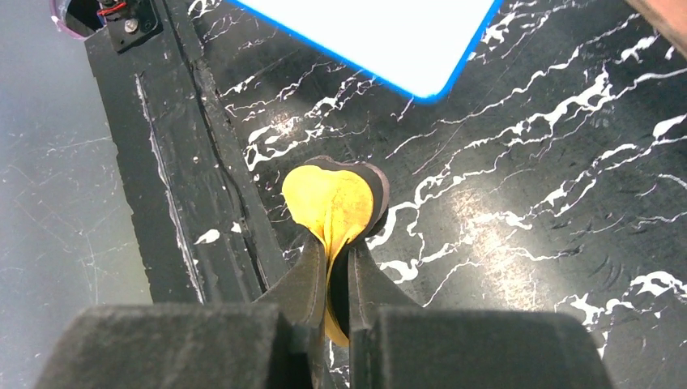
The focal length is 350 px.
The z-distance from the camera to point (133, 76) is 43.6 cm.
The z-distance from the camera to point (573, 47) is 30.8 cm.
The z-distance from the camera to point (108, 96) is 43.9 cm.
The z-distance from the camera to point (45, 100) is 46.9 cm.
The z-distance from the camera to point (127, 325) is 3.3 cm.
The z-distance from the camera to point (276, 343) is 3.9 cm.
